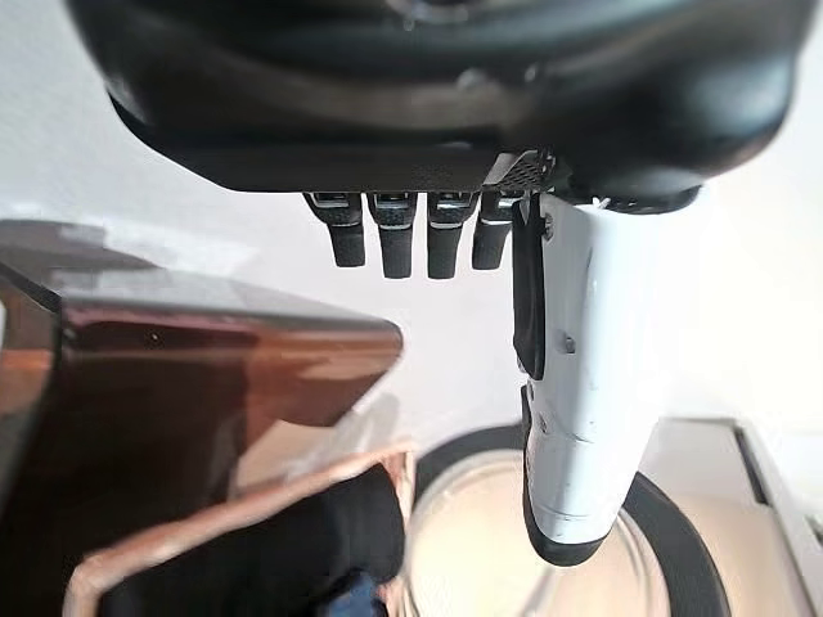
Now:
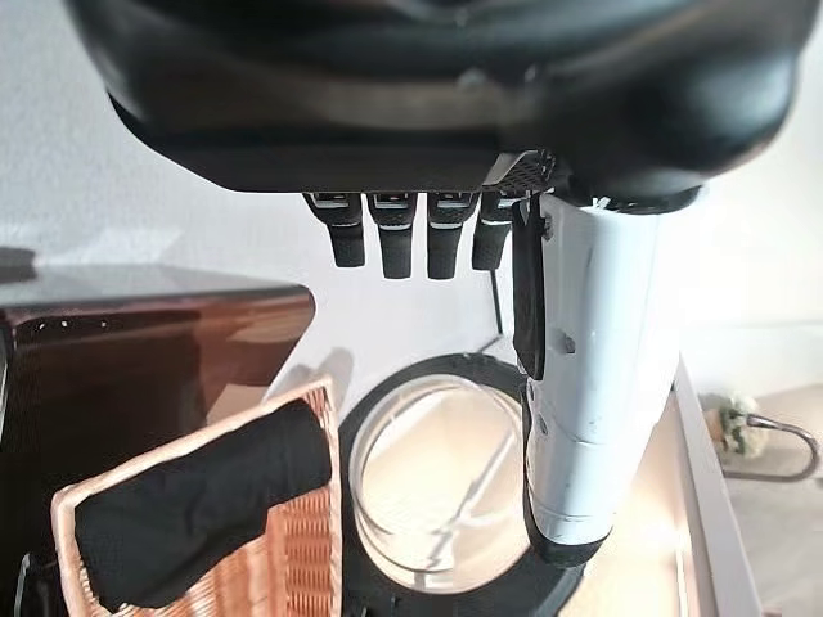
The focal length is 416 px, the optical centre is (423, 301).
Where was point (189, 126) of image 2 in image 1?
on the gripper
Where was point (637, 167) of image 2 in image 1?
on the gripper
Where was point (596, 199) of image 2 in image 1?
on the gripper
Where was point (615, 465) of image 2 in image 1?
on the gripper
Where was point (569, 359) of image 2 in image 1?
on the gripper
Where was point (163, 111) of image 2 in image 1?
on the gripper
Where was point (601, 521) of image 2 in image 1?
on the gripper
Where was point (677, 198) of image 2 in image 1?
on the gripper
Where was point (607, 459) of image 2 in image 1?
on the gripper
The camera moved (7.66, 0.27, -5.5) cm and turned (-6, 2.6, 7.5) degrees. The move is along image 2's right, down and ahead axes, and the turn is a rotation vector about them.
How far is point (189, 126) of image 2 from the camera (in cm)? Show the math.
Same point in image 1: it moves with the camera, so can't triangulate
Depth ~ 5.7 cm
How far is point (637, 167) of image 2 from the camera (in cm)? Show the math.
Same point in image 1: it moves with the camera, so can't triangulate
Depth ~ 5.9 cm
